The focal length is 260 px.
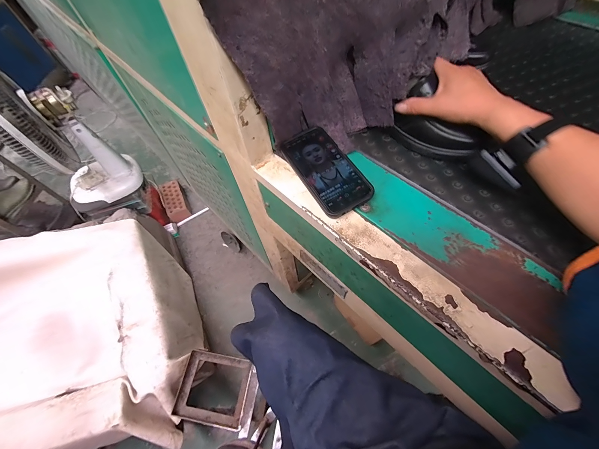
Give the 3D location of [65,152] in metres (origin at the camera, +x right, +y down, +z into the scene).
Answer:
(-0.819, -0.253, 0.894)

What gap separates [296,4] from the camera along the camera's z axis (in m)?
0.284

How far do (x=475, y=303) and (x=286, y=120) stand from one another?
13.66 inches

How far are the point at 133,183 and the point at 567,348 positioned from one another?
136.3 cm

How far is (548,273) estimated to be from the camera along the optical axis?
0.311m

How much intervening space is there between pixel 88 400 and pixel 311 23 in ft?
3.482

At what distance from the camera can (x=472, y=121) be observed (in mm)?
369

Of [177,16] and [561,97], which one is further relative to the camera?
[561,97]

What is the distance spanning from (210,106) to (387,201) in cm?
30.2

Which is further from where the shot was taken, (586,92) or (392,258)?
(586,92)

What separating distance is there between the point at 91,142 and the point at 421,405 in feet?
4.243

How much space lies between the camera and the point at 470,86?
1.203 feet

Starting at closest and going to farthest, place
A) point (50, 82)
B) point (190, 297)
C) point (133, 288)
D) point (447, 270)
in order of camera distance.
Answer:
point (447, 270) → point (133, 288) → point (190, 297) → point (50, 82)

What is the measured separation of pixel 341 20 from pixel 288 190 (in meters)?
0.239

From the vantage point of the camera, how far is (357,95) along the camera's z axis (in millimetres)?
446

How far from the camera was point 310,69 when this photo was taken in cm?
35.5

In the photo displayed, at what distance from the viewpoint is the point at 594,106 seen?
1.597ft

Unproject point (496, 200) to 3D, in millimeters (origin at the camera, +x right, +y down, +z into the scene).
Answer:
(302, -37, 392)

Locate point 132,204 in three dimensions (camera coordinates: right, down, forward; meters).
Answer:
(-0.760, -0.092, 1.162)

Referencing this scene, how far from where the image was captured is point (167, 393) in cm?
78.3

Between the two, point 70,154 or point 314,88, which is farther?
point 70,154

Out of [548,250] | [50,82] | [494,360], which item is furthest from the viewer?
[50,82]

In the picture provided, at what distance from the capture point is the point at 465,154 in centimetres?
40.2
